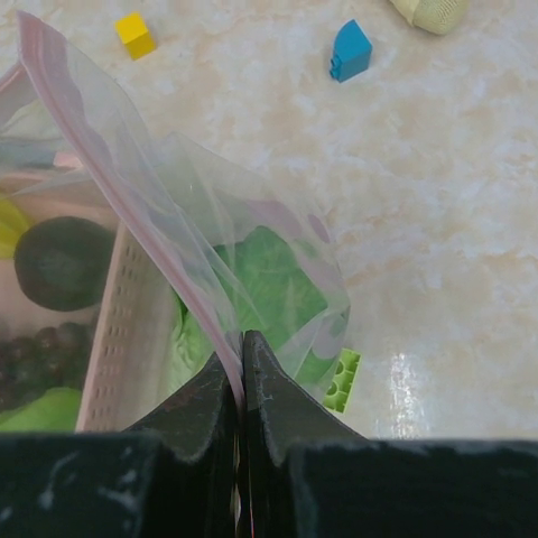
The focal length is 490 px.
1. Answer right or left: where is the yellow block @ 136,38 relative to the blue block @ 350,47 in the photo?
left
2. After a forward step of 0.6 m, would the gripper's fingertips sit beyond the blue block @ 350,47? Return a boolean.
true
